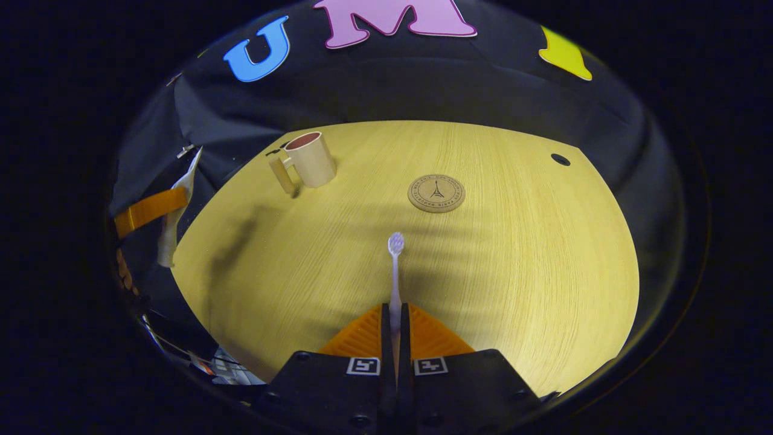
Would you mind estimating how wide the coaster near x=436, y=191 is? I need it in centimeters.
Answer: 8.9 cm
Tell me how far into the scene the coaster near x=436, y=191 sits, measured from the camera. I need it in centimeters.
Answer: 29.9 cm
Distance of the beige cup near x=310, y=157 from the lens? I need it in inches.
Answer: 11.9 in
